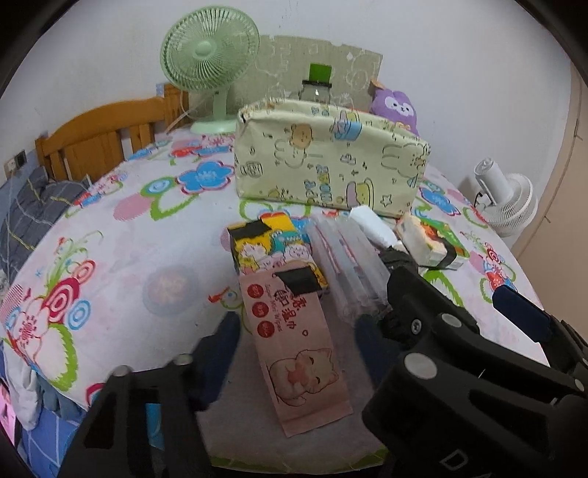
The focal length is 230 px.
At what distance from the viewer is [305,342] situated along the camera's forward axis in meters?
0.109

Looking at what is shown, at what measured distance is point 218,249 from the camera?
7.08 inches

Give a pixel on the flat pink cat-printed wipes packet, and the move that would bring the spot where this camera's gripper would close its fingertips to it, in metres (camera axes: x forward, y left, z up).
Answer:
(298, 349), offset (-0.024, -0.001, -0.011)

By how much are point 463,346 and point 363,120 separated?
1.125ft

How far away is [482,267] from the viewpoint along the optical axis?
208mm

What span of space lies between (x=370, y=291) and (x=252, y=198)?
166mm

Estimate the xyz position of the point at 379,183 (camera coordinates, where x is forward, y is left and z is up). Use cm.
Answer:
(21.5, -8.5, 7.7)

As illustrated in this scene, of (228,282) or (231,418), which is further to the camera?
(228,282)

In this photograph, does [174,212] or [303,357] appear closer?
[303,357]

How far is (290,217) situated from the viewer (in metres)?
0.223

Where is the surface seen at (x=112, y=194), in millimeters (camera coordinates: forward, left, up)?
(232, 260, 89)

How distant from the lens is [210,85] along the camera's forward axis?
0.351 meters

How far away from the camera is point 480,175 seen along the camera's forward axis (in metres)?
0.524

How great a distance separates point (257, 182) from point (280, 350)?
0.557 ft

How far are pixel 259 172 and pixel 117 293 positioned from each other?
16.9 centimetres

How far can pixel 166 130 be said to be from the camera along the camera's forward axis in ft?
1.772

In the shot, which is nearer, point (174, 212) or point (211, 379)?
point (211, 379)

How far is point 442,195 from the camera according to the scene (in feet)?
1.120
